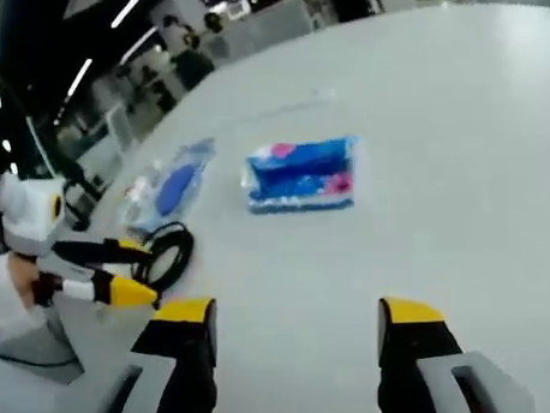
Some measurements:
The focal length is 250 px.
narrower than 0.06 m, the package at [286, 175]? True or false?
False
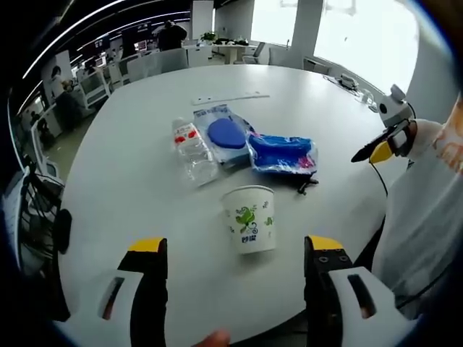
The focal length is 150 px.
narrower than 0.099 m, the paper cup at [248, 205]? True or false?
True
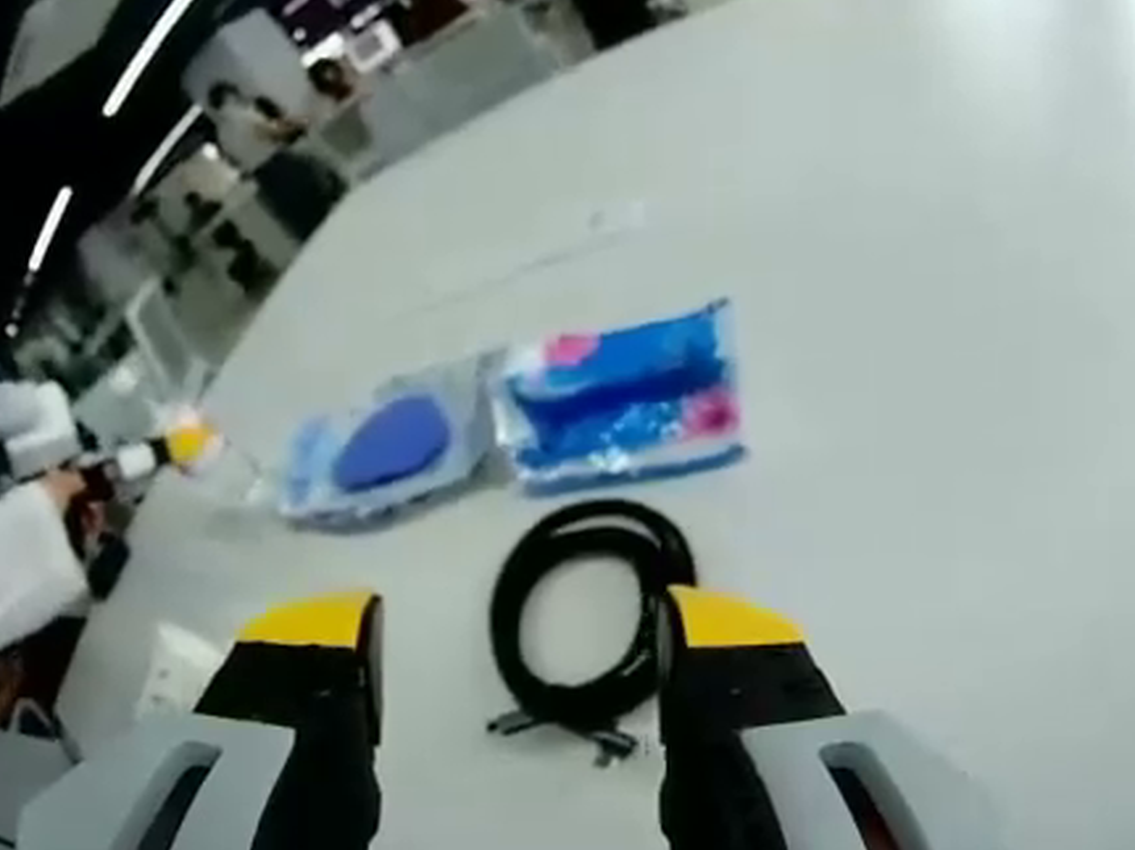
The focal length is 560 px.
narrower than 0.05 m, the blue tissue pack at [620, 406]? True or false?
False
